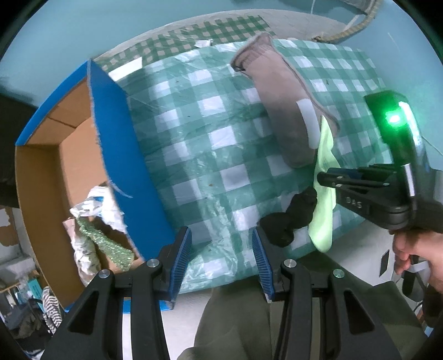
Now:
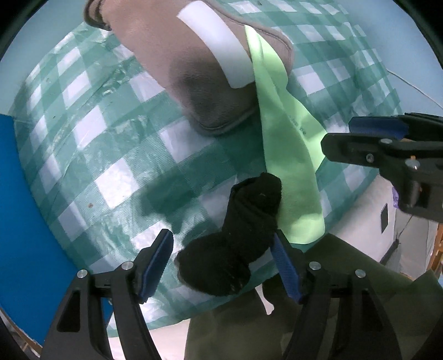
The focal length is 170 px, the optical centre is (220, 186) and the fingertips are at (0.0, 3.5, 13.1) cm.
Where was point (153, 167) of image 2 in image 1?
[260, 174]
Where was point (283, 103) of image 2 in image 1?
[328, 159]
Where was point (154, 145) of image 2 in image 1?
[263, 163]
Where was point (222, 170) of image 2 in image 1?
[293, 186]
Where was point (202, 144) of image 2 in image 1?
[287, 170]
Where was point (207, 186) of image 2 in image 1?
[284, 192]
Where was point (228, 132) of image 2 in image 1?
[300, 168]
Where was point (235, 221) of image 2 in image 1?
[293, 207]
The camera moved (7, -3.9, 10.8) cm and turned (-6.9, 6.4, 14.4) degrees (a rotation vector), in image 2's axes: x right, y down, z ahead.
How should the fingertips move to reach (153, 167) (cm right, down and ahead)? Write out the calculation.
Match in image 1: (260, 174)
Lens distortion: too large to triangulate
Depth by eye ≈ 11.8 cm
Right of the camera ≈ -5.0 cm
Down from the camera ≈ -1.4 cm
Offset = (right, down, depth) - fingertips = (-5.0, -1.4, 11.8) - (0.0, 3.5, 13.1) = (-5.0, -4.9, -1.3) cm
Between the fingers? no
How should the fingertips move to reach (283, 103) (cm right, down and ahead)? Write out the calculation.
Match in image 1: (328, 159)
Lens distortion: too large to triangulate
Depth by eye ≈ 11.7 cm
Right of the camera ≈ 5.0 cm
Down from the camera ≈ -6.6 cm
Offset = (right, down, depth) - fingertips = (5.0, -6.6, 11.7) - (0.0, 3.5, 13.1) = (5.0, -10.1, -1.4) cm
Between the fingers? no
